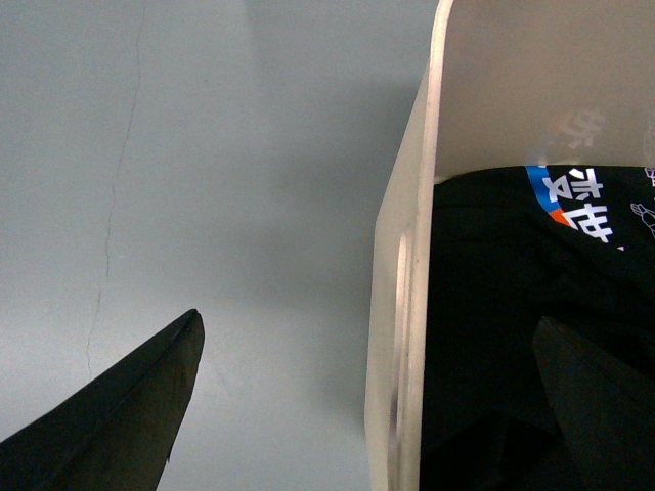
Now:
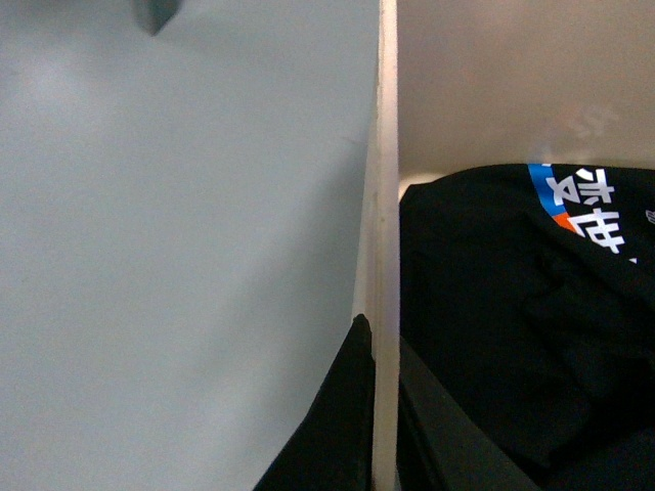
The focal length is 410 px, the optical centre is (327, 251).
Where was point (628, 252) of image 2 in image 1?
moved
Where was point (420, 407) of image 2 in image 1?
on the gripper
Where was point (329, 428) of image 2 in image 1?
on the gripper
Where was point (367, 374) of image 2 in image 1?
on the gripper
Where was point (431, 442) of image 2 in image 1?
on the gripper
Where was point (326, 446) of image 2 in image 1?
on the gripper
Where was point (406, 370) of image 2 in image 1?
on the gripper
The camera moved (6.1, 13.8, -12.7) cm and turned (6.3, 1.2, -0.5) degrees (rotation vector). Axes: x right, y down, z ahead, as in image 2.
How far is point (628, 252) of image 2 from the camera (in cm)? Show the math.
In image 1: it moved, so can't triangulate
Estimated depth ≈ 25.4 cm
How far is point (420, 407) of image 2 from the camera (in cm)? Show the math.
In image 1: it moves with the camera, so can't triangulate
Estimated depth ≈ 6.8 cm
